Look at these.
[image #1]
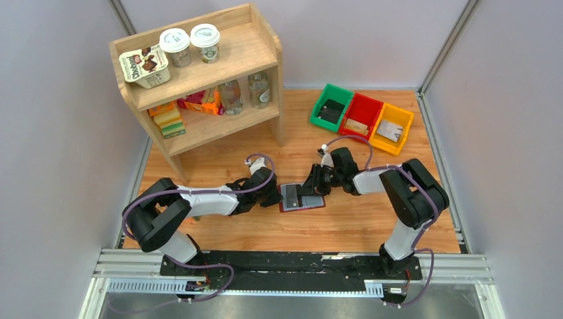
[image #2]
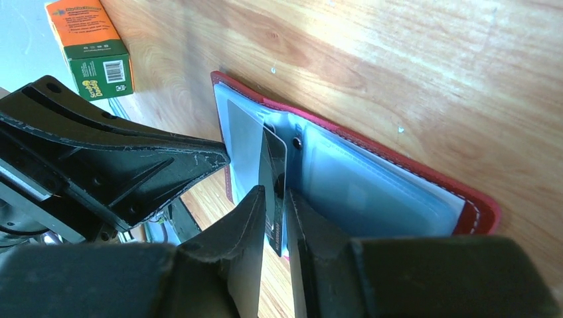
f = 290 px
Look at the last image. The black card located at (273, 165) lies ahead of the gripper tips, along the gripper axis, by 0.007 meters.
